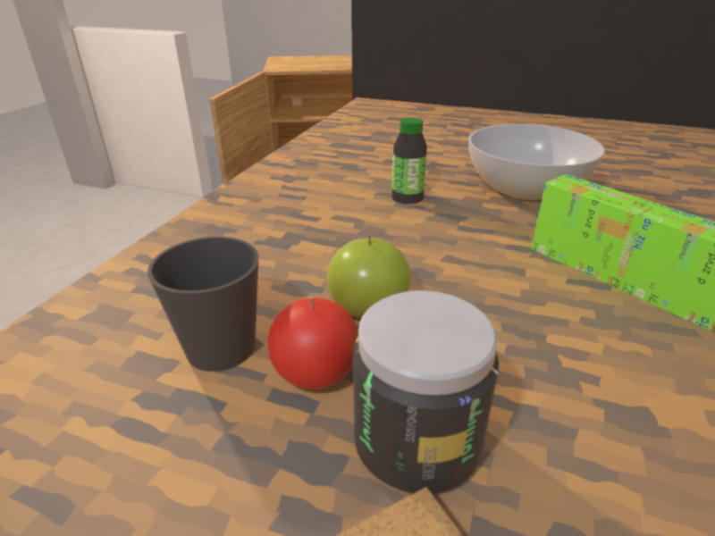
What's the range from the camera to the cup near x=211, y=313? Reply in plain English.
Maybe 36.5 cm.

Compute the norm of the vector from the jar near x=423, y=389 to the cup near x=211, y=313. Reply in plain English.
Roughly 17.6 cm in a straight line.

Which one's nearer, the bottle near x=409, y=163 or point x=407, y=535? Reply in plain English.
Point x=407, y=535.

Tell me the distance from the viewpoint to the jar near x=423, y=389. Reply in plain English.
Around 26.5 cm.

What's the range from the camera to the bowl near x=531, y=151? Reply in plain English.
76.3 cm or so.

What's the distance to point x=479, y=452 from the camera position? Reply in plain English.
31.5 cm, roughly.

